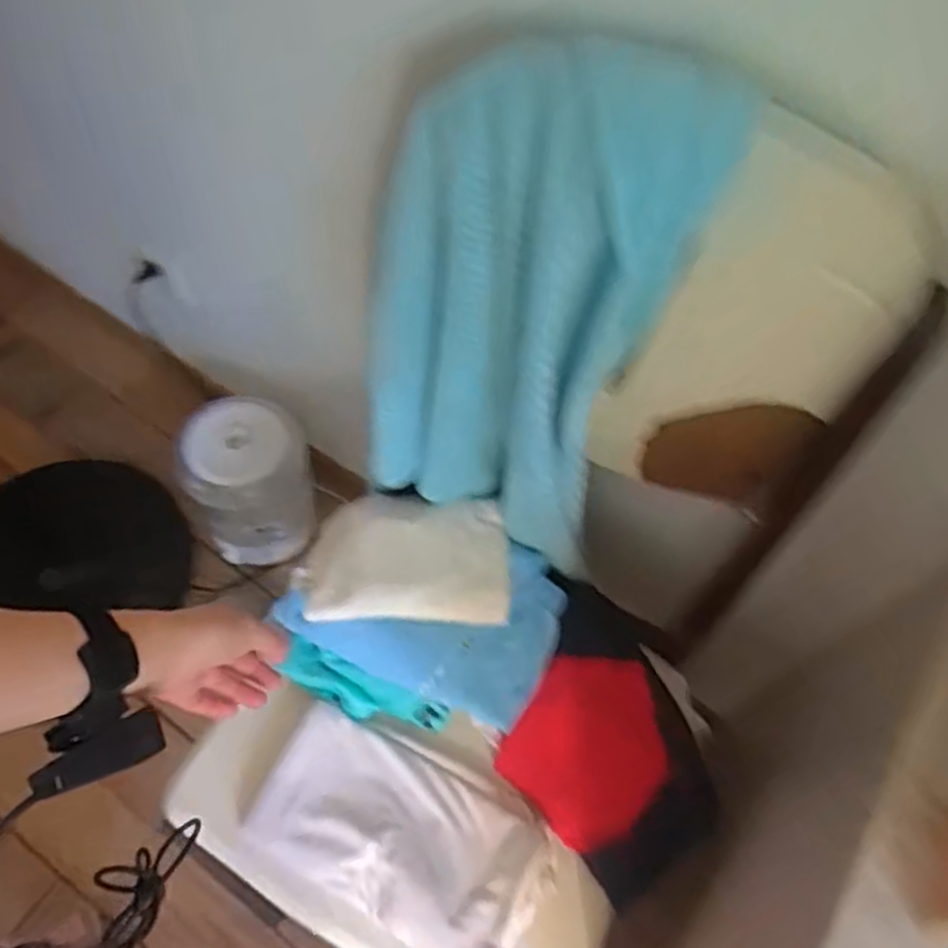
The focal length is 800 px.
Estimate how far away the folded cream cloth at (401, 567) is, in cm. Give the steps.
Opposite edges: (291, 581), (510, 585)
Real span: about 22.3 cm
Span in pixels = sqrt((510 - 291)^2 + (585 - 581)^2) = 219 px
Distance = focal length * real span / span in pixels = 800 * 22.3 / 219 = 81.5 cm
